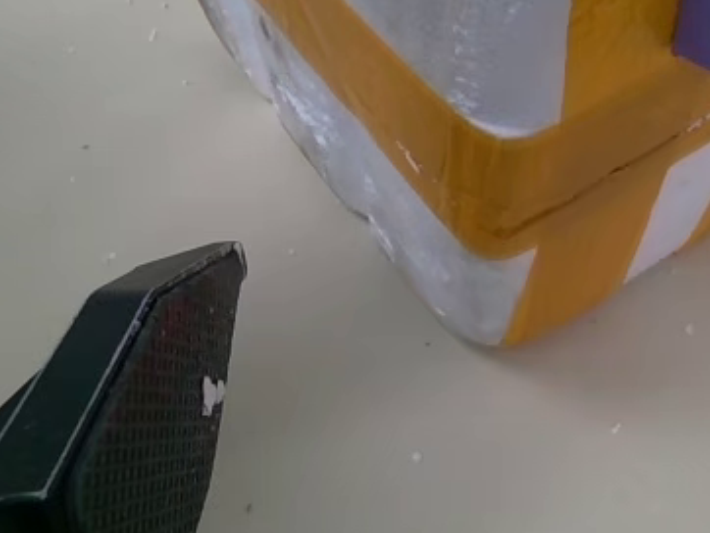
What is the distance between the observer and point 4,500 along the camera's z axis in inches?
2.33

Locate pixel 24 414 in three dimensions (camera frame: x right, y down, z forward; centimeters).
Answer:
(-2.7, 1.2, 6.6)

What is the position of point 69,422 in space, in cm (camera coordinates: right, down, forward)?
(-2.3, 1.3, 6.4)

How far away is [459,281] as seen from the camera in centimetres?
23.1

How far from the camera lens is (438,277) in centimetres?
24.8

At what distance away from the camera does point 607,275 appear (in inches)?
9.93

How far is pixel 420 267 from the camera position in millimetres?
258

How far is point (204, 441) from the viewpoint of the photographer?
88mm

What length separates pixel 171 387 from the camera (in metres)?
0.078

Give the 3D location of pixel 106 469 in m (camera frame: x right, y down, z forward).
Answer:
(-0.020, 0.017, 0.066)

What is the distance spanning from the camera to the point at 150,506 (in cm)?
7.3

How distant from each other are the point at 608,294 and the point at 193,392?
215mm

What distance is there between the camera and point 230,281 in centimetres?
9.5
